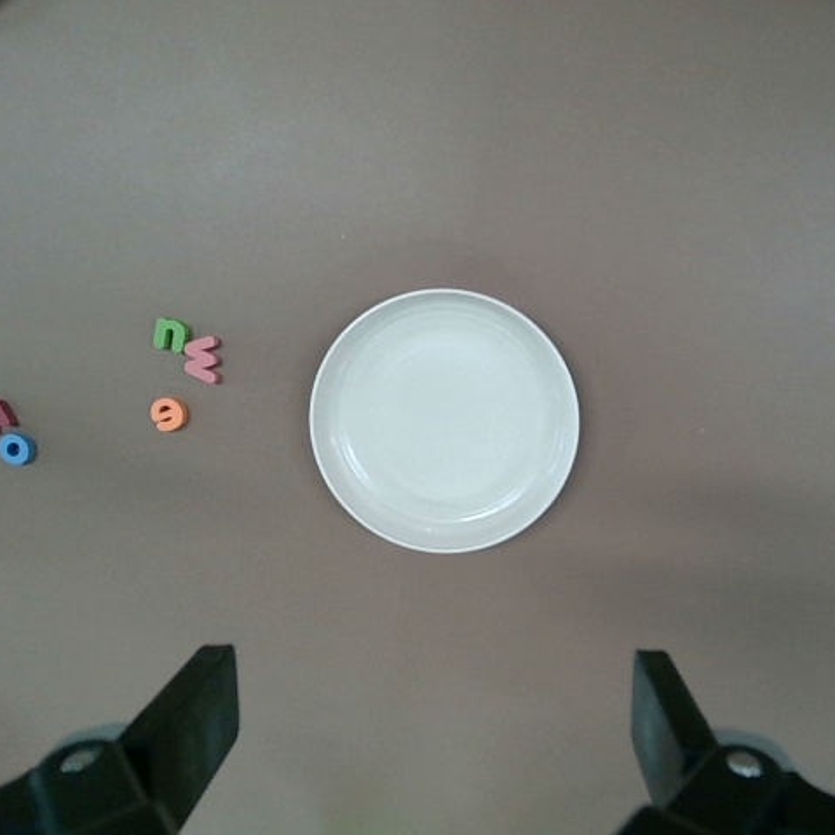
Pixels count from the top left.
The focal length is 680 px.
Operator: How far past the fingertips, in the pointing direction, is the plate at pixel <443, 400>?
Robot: Depth-wise, along the approach, the plate at pixel <443, 400> lies in front of the fingers by 35.7 cm.
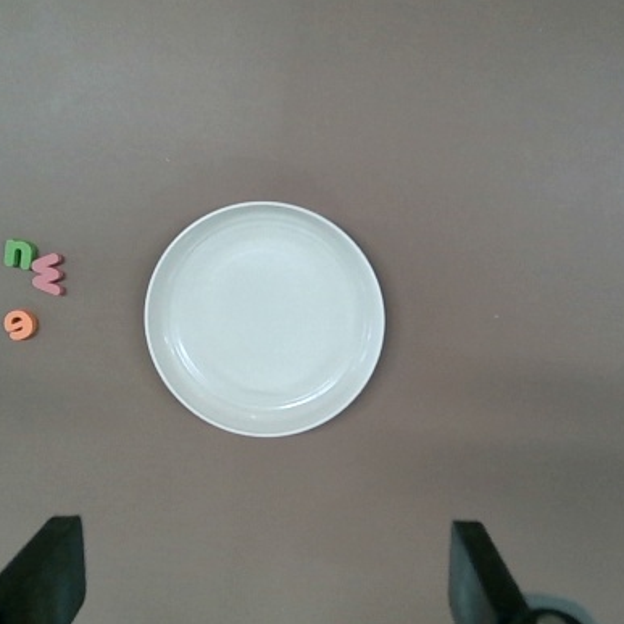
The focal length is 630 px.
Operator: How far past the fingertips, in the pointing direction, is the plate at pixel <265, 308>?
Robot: Depth-wise, along the approach, the plate at pixel <265, 308> lies in front of the fingers by 37.6 cm.
